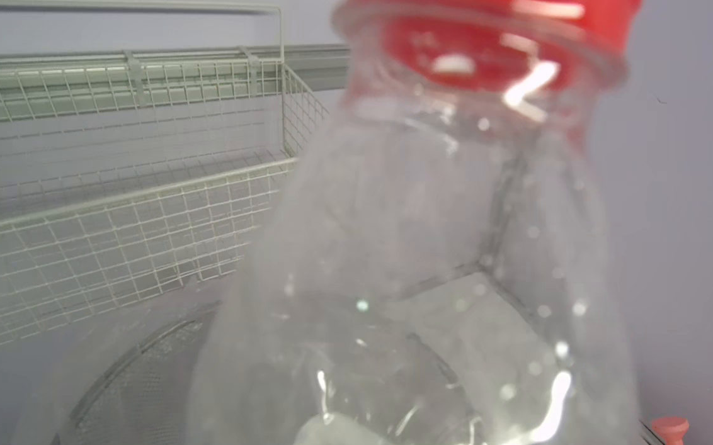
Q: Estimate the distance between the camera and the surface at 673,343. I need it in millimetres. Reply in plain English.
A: Approximately 569 millimeters.
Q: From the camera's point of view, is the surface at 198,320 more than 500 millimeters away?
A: no
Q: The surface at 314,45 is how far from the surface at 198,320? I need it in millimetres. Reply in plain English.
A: Around 271 millimeters.
